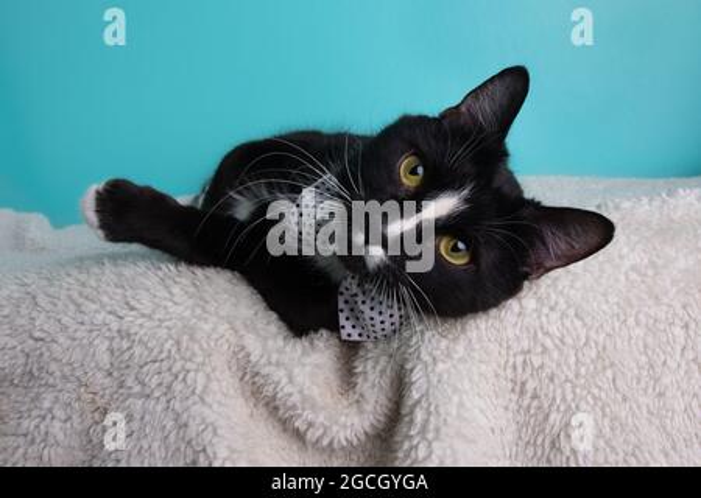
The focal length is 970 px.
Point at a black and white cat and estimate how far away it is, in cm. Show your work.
Pixel: (382, 175)
Edge pixels: (92, 226), (602, 217)
Apparent size = √((602 - 92)² + (226 - 217)²) = 510 px
Physical size ≈ 26.0 cm
Depth = focal length · physical size / apparent size = 970 · 26.0 / 510 = 49.5 cm
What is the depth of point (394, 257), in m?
0.466
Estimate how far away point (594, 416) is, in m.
0.460
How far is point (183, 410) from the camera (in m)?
0.437
